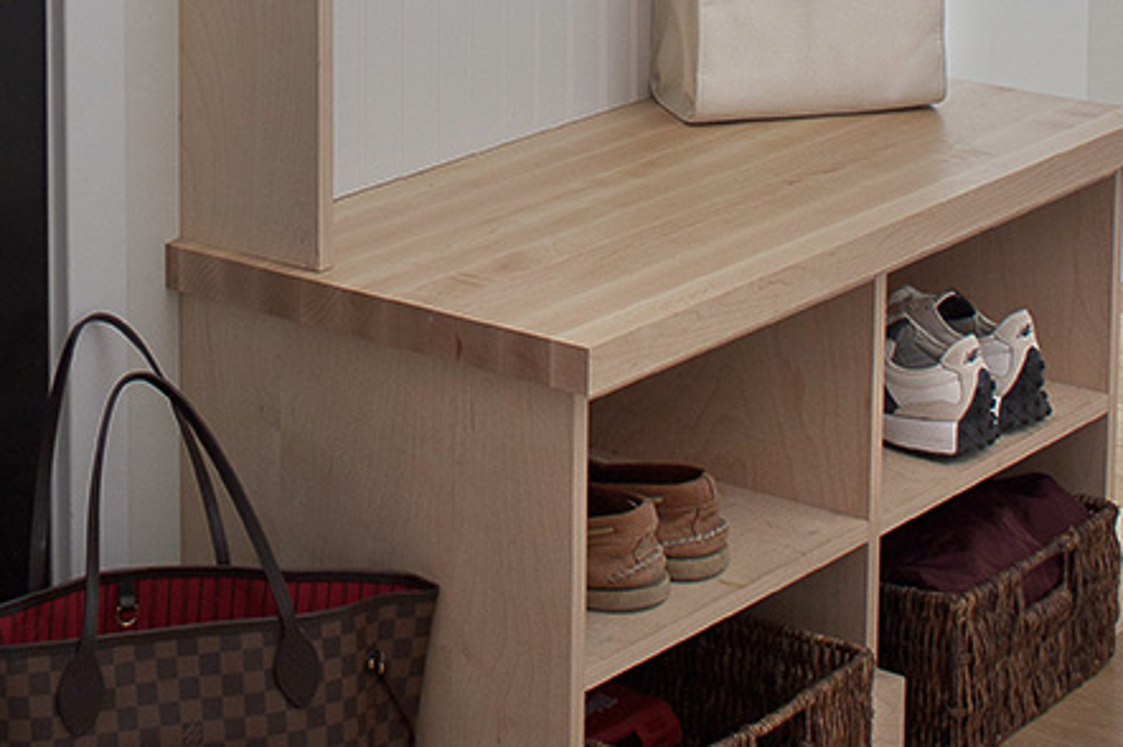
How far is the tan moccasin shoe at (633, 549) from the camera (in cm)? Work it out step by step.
Edge pixels: (620, 487), (619, 613)
Real span parallel to the image plane ≈ 10.6 cm
Span in the image = √((620 - 619)² + (613 - 487)²) = 126 px
Focal length ≈ 2490 px
Depth = focal length · real span / span in the image = 2490 · 10.6 / 126 = 209.5 cm
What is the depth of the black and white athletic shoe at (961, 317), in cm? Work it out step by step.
Edge pixels: (903, 287), (1036, 426)
Real span parallel to the image plane ≈ 19.9 cm
Span in the image = √((1036 - 903)² + (426 - 287)²) = 192 px
Depth = focal length · real span / span in the image = 2490 · 19.9 / 192 = 258.1 cm
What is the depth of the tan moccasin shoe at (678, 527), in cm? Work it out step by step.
Edge pixels: (597, 458), (698, 582)
Real span parallel to the image plane ≈ 14.1 cm
Span in the image = √((698 - 597)² + (582 - 458)²) = 160 px
Depth = focal length · real span / span in the image = 2490 · 14.1 / 160 = 219.4 cm
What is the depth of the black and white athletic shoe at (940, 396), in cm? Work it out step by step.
Edge pixels: (905, 315), (906, 453)
Real span parallel to the image plane ≈ 13.8 cm
Span in the image = √((906 - 905)² + (453 - 315)²) = 138 px
Depth = focal length · real span / span in the image = 2490 · 13.8 / 138 = 249.0 cm
